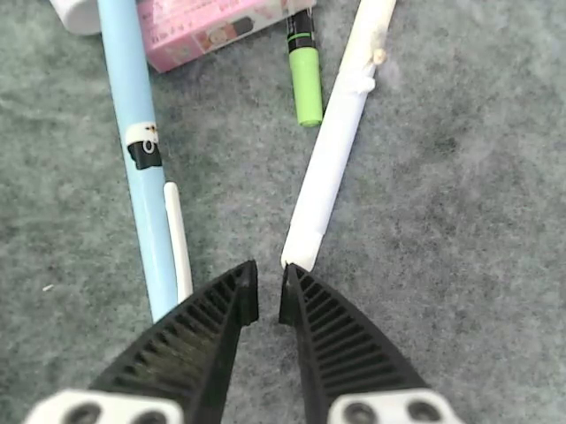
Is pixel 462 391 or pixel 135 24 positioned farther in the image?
pixel 462 391

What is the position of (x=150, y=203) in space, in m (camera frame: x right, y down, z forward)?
(-0.042, -0.003, 0.120)

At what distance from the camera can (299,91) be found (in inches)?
5.42

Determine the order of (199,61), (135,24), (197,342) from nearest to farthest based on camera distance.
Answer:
(197,342) → (135,24) → (199,61)

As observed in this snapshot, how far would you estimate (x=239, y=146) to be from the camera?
0.457 ft

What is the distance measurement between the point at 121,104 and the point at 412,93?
0.100 meters

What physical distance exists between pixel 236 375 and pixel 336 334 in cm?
5.5

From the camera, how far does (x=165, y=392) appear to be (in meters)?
0.077

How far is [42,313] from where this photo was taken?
12.8cm

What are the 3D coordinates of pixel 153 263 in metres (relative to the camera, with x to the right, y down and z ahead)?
(-0.042, 0.015, 0.120)

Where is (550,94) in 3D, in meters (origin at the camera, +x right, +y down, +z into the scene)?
(0.100, -0.046, 0.154)

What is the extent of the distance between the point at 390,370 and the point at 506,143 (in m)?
0.106

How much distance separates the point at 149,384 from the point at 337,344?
4.0cm

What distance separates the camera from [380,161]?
144 millimetres

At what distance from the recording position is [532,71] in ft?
0.504

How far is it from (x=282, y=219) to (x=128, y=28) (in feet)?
0.246

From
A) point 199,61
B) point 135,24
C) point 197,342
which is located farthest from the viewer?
point 199,61

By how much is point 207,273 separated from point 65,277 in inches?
1.77

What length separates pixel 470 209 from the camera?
0.147m

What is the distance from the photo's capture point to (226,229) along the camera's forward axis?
0.136 m

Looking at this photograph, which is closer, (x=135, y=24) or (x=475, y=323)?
(x=135, y=24)

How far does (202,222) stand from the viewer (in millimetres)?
136

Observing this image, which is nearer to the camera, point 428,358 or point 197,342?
point 197,342
